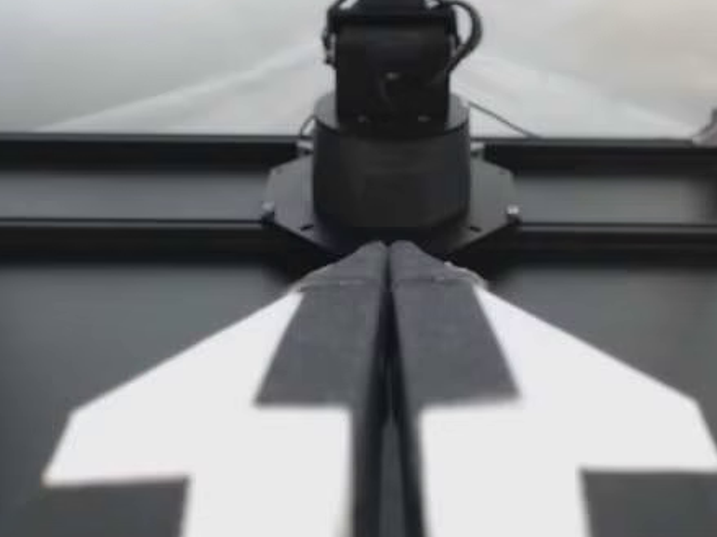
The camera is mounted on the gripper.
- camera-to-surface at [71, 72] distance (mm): 1005
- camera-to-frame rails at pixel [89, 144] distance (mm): 928
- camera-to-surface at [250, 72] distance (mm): 1022
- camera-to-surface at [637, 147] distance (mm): 914
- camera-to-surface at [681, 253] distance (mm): 774
